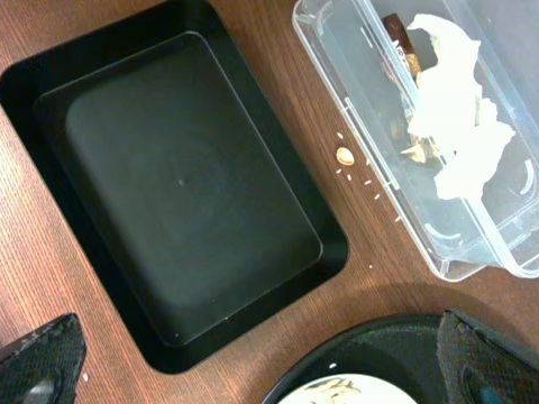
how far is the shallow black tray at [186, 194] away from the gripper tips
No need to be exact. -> Roughly 25 centimetres.
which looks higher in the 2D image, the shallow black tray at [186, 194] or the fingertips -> The shallow black tray at [186, 194].
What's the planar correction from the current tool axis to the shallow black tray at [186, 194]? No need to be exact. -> Left 7 centimetres, down 7 centimetres.
